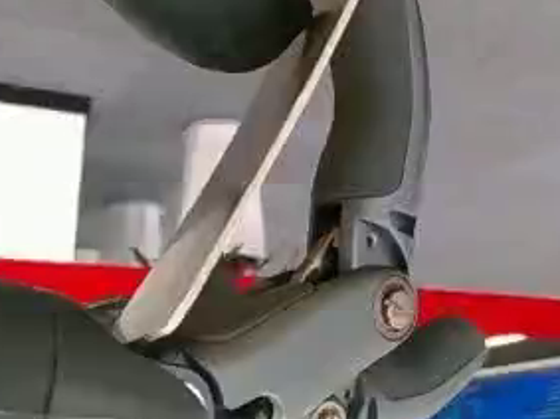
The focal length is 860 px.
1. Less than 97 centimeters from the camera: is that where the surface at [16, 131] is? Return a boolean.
False
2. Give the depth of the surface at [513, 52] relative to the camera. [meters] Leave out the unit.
2.208
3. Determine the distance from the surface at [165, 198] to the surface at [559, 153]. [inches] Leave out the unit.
58.9
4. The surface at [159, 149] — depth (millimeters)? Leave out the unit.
2882
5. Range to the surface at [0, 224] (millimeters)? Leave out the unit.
2373
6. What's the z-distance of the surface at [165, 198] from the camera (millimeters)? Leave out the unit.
3394
